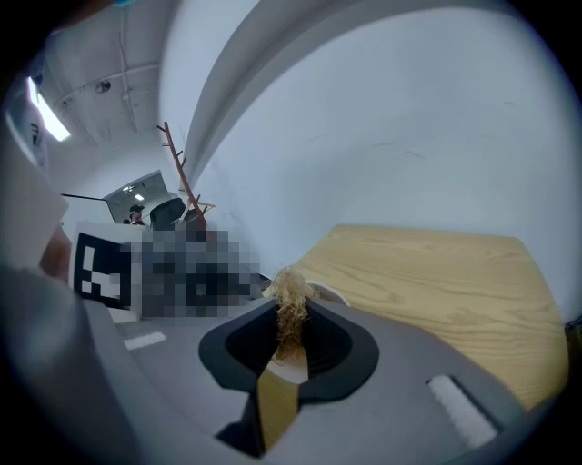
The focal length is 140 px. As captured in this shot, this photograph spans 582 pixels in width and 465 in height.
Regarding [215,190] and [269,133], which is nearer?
[269,133]

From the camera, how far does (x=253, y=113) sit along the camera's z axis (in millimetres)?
464

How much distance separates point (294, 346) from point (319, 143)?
0.470 metres

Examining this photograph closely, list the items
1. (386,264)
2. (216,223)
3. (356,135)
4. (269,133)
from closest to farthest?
(386,264) < (356,135) < (269,133) < (216,223)

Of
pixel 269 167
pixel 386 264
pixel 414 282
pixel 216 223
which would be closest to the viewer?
pixel 414 282

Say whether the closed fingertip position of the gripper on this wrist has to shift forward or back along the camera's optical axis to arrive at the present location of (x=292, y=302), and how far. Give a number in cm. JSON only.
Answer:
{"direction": "back", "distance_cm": 1.8}

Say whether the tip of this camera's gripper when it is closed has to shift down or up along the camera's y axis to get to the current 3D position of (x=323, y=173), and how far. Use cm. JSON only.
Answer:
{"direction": "up", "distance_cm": 23.9}

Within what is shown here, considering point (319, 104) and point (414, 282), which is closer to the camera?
point (414, 282)

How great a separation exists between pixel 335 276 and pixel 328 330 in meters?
0.233

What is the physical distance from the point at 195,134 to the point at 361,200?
1.055 m

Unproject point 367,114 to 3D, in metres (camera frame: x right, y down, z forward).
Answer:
(0.185, -0.286, 0.256)

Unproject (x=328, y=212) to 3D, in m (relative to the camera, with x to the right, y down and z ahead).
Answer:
(0.130, -0.066, 0.493)

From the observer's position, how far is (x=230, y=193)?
0.938m

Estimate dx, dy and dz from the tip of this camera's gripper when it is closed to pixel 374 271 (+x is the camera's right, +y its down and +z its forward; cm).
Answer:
(17.8, 3.4, 15.4)

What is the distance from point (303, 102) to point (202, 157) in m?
1.074

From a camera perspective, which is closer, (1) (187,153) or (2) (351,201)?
(2) (351,201)

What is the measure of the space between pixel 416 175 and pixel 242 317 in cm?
42.5

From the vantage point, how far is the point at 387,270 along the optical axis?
248 mm

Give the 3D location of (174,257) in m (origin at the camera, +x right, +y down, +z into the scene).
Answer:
(-0.116, 0.027, 0.108)

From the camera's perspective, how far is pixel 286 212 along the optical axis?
2.122 ft

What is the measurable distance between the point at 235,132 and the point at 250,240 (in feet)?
2.597

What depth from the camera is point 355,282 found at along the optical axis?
0.254 meters

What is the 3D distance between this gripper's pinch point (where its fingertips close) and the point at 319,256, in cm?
27.3

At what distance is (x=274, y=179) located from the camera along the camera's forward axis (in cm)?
58.7

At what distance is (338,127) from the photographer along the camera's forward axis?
12.59 inches

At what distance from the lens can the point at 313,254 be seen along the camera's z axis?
1.268 ft

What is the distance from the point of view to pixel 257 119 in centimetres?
46.6
